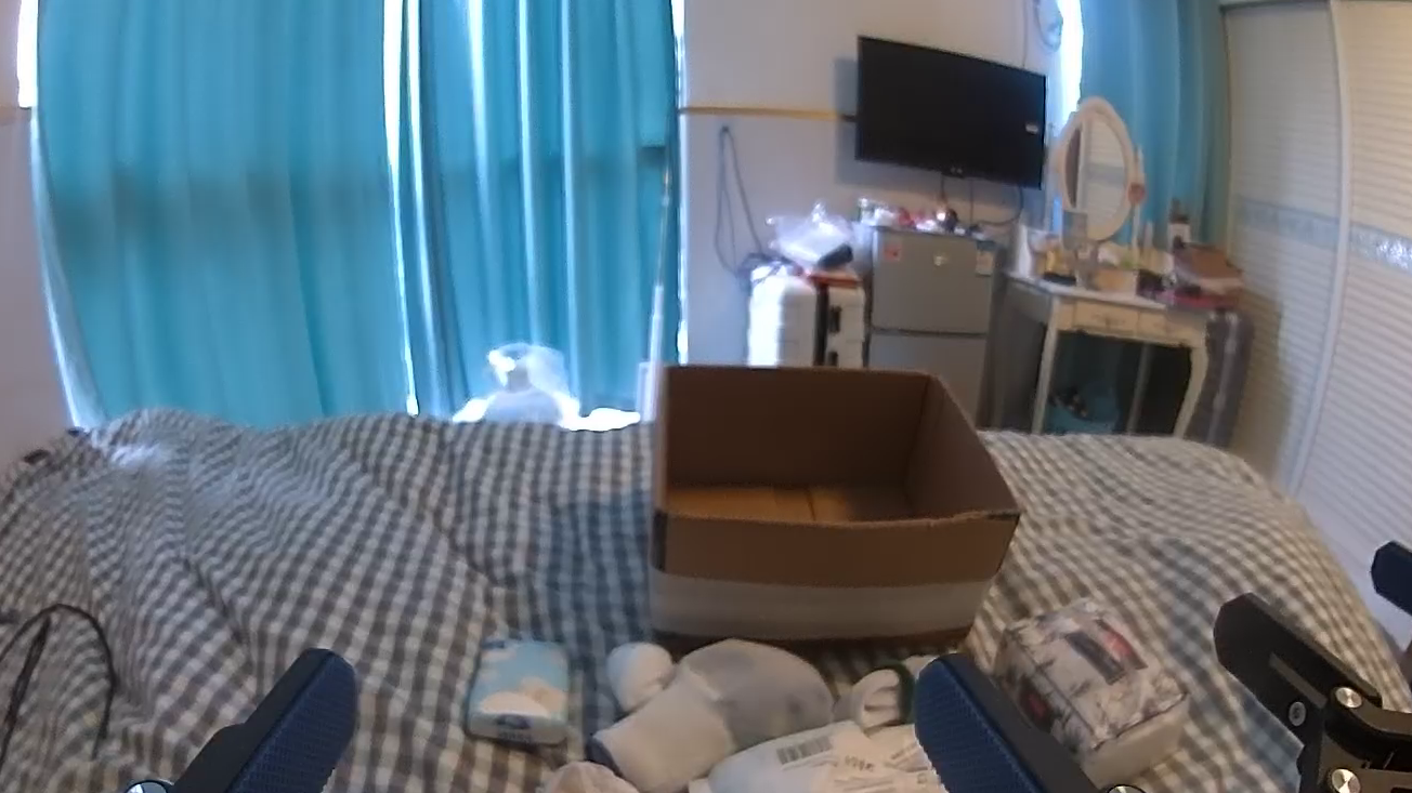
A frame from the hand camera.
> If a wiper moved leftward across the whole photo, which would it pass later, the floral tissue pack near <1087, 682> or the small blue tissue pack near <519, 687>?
The small blue tissue pack
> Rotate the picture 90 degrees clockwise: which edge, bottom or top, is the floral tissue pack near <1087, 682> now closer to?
Bottom
